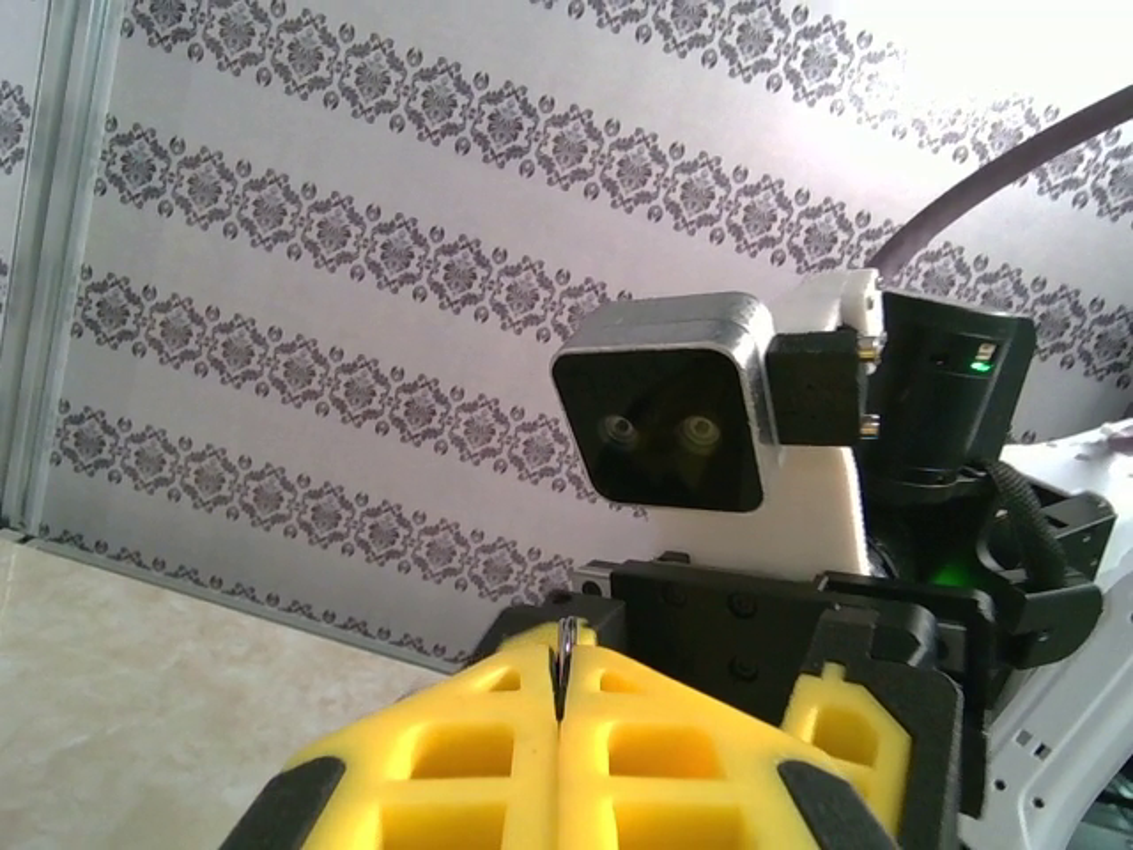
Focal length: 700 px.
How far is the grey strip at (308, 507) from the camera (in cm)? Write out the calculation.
Actual size ≈ 6.2 cm
Edges: (298, 539), (316, 483)
Size in the image = √((316 − 298)² + (539 − 483)²) = 59 px
Depth = focal length × actual size ÷ size in the image = 700 × 6.2 ÷ 59 = 73.6 cm
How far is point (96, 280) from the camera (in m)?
0.638
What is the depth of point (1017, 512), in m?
0.225
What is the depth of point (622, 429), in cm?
15.1
